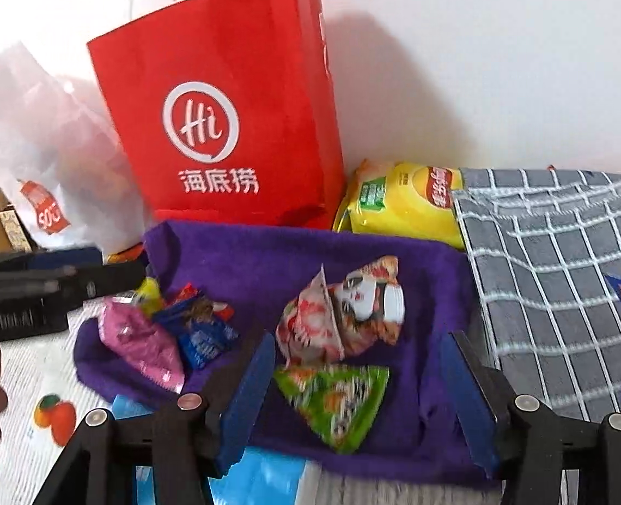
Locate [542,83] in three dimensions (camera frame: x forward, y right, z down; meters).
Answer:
(0.281, 0.258, -0.198)

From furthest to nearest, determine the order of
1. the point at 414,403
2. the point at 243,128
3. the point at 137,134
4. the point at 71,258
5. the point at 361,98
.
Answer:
the point at 361,98 > the point at 137,134 > the point at 243,128 > the point at 414,403 > the point at 71,258

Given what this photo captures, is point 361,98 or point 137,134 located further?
point 361,98

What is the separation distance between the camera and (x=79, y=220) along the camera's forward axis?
0.353 metres

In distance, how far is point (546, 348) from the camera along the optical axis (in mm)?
199

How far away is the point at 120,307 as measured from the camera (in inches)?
9.90

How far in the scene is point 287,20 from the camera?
0.197 metres

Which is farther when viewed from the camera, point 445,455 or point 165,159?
point 165,159

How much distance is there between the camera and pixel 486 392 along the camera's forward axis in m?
0.073

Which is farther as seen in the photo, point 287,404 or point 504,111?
point 504,111

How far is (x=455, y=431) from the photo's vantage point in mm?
179

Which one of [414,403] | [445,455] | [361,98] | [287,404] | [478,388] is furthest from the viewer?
[361,98]

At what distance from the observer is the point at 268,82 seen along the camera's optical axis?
0.784 ft

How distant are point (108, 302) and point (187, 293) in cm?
8.4

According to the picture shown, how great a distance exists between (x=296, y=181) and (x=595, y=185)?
327mm

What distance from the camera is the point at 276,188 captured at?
0.314m

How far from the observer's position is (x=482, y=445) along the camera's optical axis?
6.5 centimetres

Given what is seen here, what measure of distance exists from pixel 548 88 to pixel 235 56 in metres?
0.340

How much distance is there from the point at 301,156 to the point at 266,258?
0.388ft

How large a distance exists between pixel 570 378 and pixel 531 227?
15.9 centimetres

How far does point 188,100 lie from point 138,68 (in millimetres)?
64

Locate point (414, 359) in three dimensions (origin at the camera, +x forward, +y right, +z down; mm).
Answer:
(240, 78, 83)

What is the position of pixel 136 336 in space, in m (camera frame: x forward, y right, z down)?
(0.253, -0.150, 0.070)
